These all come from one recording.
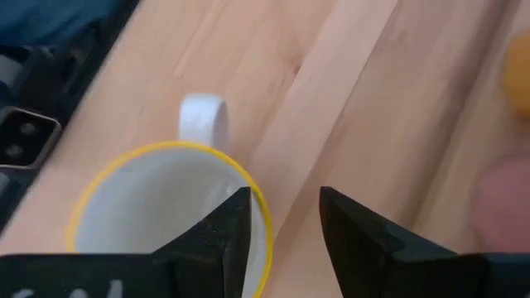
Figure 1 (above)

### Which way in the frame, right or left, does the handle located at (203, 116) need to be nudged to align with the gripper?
right

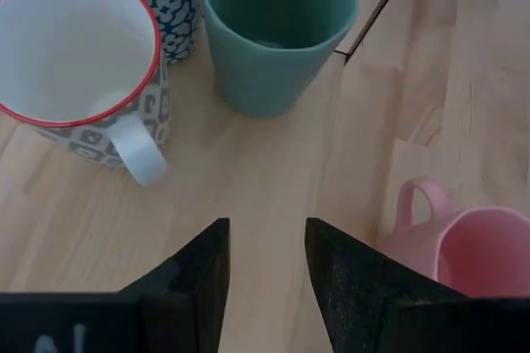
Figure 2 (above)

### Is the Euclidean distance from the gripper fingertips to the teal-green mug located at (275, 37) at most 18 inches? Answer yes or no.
Yes

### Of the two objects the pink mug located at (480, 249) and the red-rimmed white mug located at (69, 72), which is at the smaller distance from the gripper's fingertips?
red-rimmed white mug

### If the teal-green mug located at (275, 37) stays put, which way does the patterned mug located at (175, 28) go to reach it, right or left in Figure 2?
right

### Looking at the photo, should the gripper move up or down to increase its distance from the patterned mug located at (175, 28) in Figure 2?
down

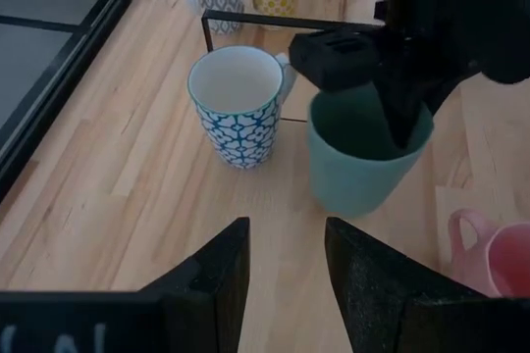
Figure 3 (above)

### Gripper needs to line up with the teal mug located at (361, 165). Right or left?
right

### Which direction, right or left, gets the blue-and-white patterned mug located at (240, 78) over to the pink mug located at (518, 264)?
right

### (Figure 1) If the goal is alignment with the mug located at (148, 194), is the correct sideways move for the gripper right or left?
left

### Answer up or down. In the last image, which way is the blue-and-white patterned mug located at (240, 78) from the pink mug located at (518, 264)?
up

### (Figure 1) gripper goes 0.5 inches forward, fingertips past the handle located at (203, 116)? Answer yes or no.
No

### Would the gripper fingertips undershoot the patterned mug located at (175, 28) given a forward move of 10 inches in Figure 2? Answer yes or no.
No

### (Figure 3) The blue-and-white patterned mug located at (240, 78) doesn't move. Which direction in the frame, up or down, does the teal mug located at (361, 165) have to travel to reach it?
up

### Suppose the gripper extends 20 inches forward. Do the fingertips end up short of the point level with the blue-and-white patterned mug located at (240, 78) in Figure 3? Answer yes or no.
No

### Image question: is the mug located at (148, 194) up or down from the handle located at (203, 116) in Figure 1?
down

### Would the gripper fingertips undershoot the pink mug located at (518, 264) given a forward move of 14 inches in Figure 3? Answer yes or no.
No

